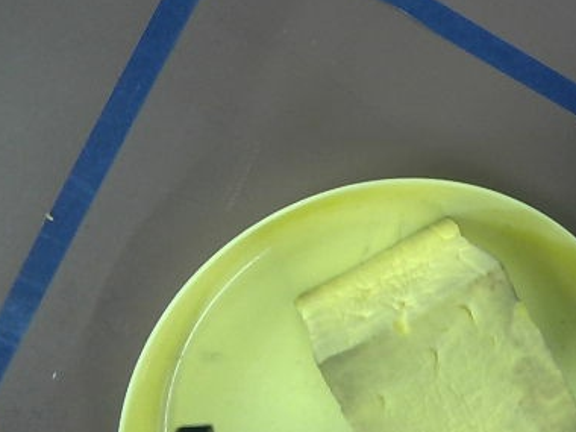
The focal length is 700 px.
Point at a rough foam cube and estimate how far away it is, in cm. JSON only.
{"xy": [444, 396], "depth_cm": 19.4}
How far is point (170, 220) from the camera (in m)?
0.233
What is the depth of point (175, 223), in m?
0.234
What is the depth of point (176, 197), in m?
0.233
